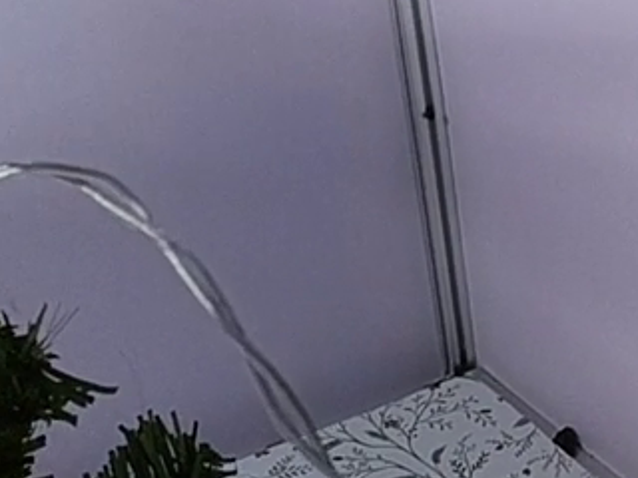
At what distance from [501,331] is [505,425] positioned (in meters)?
0.107

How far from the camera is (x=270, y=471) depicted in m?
0.620

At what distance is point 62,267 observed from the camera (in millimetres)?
618

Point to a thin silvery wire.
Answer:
[268,373]

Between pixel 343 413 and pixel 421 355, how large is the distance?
0.364 feet

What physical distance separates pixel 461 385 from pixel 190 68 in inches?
16.38

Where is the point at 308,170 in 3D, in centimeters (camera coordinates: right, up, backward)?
(-1.1, 6.7, -66.9)

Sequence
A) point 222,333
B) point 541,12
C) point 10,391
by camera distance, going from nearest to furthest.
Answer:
point 10,391 → point 541,12 → point 222,333

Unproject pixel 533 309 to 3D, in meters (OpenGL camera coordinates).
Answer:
(0.197, -0.064, -0.601)

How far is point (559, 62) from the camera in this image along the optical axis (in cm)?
46.9

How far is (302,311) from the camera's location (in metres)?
0.705

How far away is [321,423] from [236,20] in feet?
1.432

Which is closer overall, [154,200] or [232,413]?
[154,200]

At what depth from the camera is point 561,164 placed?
50.0cm

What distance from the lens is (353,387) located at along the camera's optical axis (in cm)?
74.8

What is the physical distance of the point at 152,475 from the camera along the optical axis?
0.622ft

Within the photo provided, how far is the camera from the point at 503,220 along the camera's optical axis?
1.999 ft

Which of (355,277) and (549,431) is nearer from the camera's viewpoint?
(549,431)
